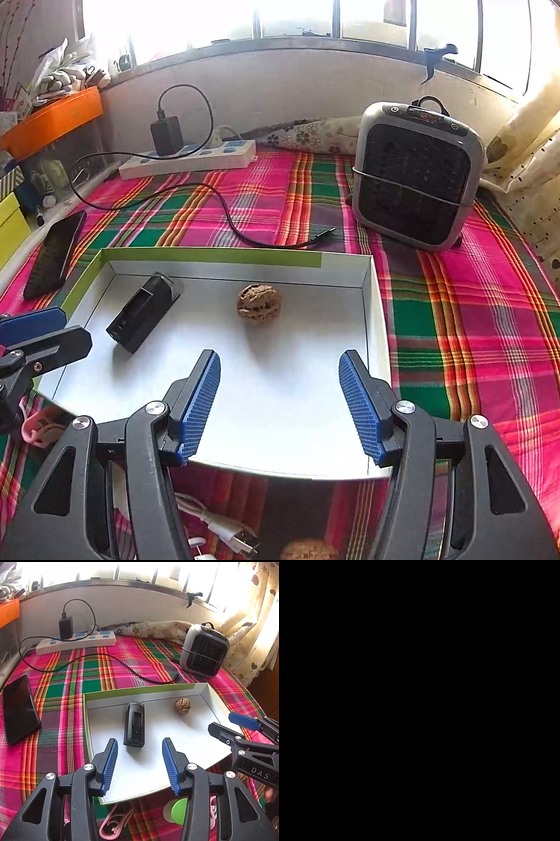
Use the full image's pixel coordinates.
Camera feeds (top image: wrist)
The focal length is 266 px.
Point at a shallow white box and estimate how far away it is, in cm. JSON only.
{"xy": [142, 384], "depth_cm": 15.9}
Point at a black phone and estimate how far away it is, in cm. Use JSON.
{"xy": [56, 254], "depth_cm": 25.6}
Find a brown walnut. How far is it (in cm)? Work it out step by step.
Location: (259, 300)
Opposite edges: (237, 300), (280, 304)
Apparent size = sqrt((280 - 237)**2 + (304 - 300)**2) = 43 px
Actual size ~ 2.9 cm
Depth = focal length * actual size / apparent size = 266 * 2.9 / 43 = 17.9 cm
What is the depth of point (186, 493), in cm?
11.4
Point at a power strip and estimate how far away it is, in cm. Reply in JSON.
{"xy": [189, 162], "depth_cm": 37.7}
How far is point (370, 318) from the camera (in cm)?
17.3
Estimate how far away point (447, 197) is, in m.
0.181
